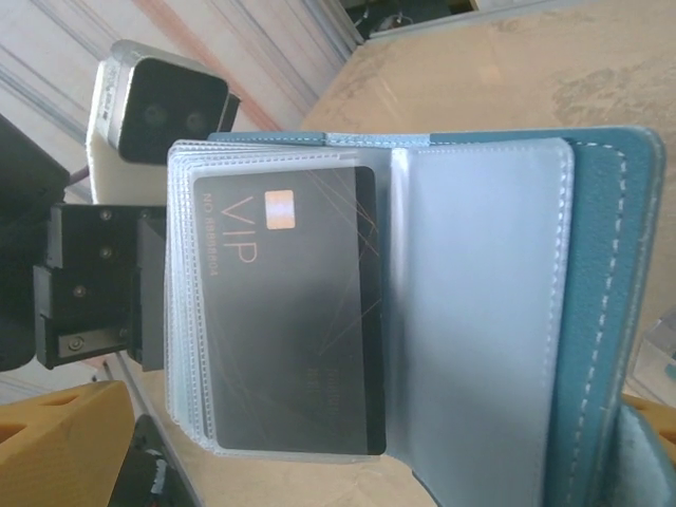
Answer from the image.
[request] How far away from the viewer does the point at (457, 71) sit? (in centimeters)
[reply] 56.9 cm or so.
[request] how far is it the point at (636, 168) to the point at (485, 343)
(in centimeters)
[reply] Around 4.1 cm.
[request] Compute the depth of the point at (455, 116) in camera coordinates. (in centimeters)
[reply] I'd estimate 51.9 cm.
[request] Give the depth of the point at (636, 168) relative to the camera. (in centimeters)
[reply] Maybe 6.3 cm.
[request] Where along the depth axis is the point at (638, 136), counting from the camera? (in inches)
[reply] The camera is 2.5 in from the point at (638, 136).
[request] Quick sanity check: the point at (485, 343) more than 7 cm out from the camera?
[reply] Yes.
